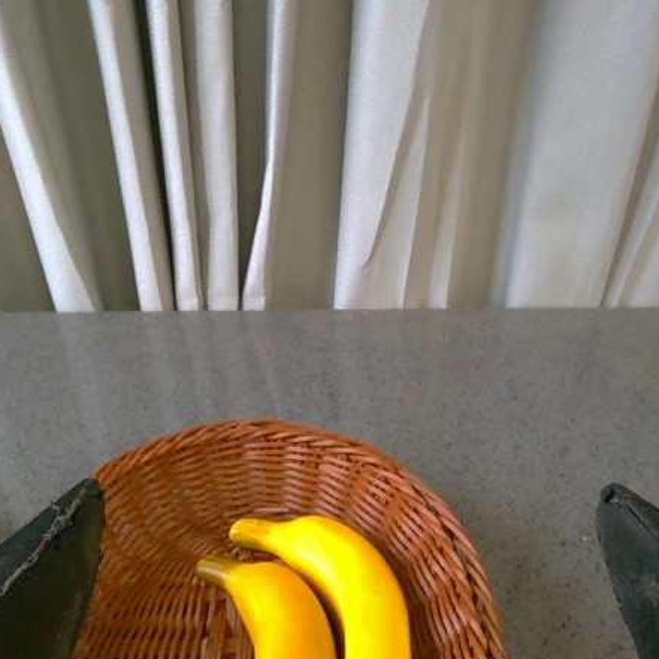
In this image, the woven basket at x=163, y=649 sits on the gripper's left.
Moving straight along its axis, the tool tip reaches the level of the woven basket after 11.7 cm.
In the wrist camera image, pointing straight at the woven basket requires the gripper to move down.
